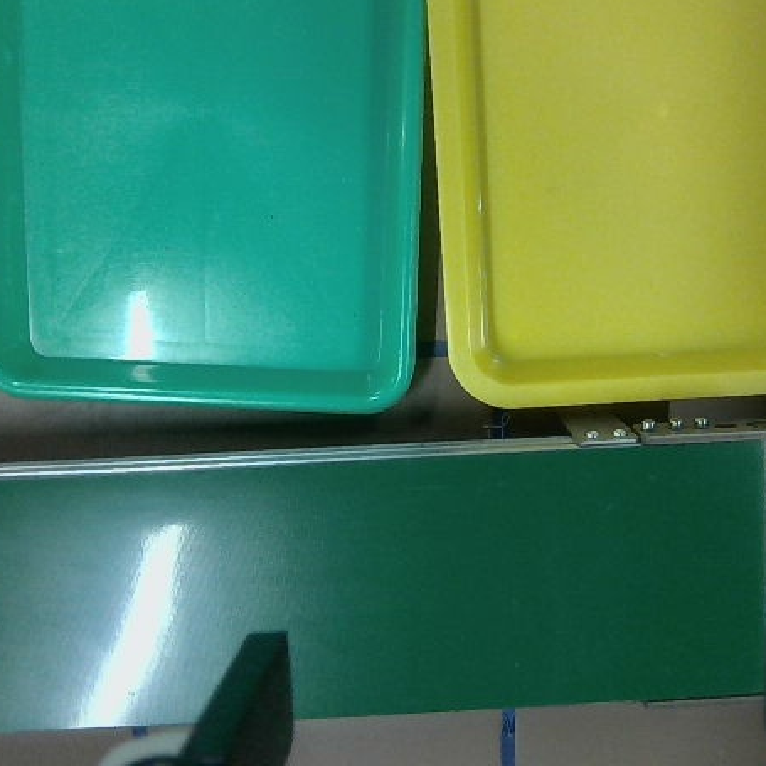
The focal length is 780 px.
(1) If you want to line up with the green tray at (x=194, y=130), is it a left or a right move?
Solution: left
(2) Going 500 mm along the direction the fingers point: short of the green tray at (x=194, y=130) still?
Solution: no
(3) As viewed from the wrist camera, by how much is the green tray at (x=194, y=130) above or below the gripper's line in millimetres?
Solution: 158 mm up
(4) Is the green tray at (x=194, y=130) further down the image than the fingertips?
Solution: no
